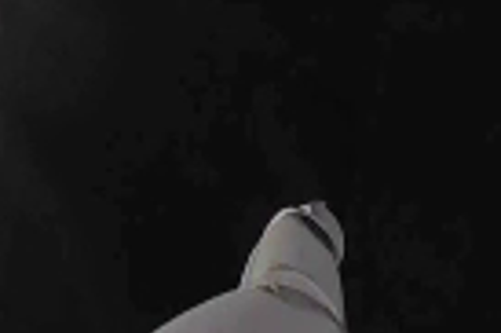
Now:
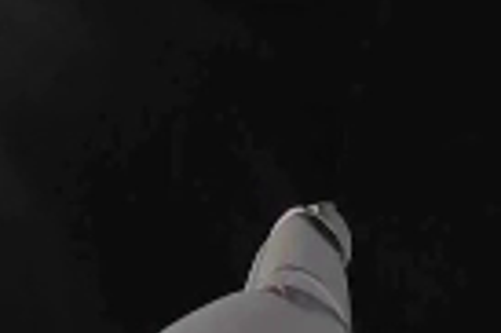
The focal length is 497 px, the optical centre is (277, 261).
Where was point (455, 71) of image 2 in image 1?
[477, 63]
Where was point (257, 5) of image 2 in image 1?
[277, 0]
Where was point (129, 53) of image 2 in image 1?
[149, 51]
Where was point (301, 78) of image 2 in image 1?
[323, 73]
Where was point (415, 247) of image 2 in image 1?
[439, 241]
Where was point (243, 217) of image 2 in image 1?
[256, 216]
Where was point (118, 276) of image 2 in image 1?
[141, 274]
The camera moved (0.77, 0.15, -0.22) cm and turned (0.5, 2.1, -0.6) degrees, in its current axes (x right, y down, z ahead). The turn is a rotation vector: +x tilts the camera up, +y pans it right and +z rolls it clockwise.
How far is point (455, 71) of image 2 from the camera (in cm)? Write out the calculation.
Match in image 1: (477, 63)
Lens distortion: too large to triangulate
Depth by eye ≈ 64.3 cm
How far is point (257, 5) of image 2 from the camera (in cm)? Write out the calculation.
Match in image 1: (277, 0)
Lens distortion: too large to triangulate
Depth by eye ≈ 76.3 cm
